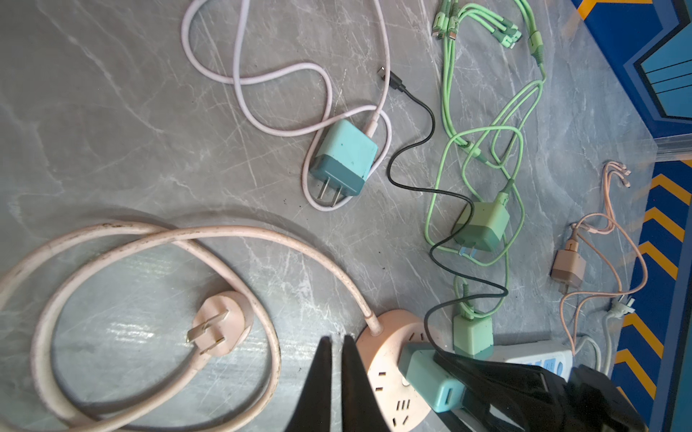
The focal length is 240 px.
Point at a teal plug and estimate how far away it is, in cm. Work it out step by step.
Location: (344, 158)
Edges: (318, 151), (367, 176)
Size in pixels = sqrt((367 - 318)^2 + (176 - 151)^2) = 55 px
Physical size ≈ 4.3 cm
Distance = focal length * physical size / size in pixels = 240 * 4.3 / 55 = 18.8 cm
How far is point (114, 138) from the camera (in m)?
0.15
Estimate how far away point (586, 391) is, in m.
0.15
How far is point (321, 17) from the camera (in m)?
0.20
